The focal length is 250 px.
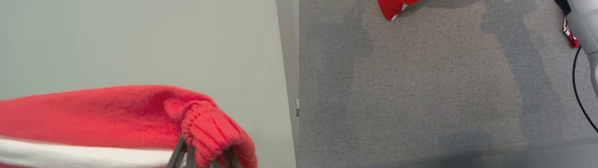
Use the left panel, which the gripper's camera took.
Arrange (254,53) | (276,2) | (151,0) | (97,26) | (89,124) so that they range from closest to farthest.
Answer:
(89,124) < (276,2) < (254,53) < (151,0) < (97,26)

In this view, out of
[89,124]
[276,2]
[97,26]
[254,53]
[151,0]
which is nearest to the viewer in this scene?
[89,124]

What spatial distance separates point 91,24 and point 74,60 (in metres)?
0.103

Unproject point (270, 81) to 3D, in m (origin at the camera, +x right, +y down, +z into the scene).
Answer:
(0.211, -0.006, 0.421)

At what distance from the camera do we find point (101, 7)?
535 millimetres

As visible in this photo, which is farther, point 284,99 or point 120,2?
point 120,2

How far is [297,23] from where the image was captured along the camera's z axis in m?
0.372

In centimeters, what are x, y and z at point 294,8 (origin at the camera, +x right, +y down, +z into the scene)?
(21.9, -11.6, 36.7)

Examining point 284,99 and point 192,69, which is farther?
point 192,69

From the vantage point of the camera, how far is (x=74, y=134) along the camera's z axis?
159 millimetres

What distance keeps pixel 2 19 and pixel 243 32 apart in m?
0.567

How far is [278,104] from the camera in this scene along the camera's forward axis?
1.407 feet

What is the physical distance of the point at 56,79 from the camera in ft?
2.223

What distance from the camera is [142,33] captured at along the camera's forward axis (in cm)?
51.1

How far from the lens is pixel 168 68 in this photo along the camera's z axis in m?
0.512

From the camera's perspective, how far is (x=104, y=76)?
598 millimetres

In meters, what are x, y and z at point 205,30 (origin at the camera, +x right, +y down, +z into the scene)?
(0.097, -0.093, 0.448)

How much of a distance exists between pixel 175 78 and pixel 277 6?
224mm

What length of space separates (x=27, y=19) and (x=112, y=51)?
22.4 cm

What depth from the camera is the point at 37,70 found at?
69.5cm

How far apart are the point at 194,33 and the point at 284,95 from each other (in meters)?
0.193

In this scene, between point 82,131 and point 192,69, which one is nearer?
point 82,131
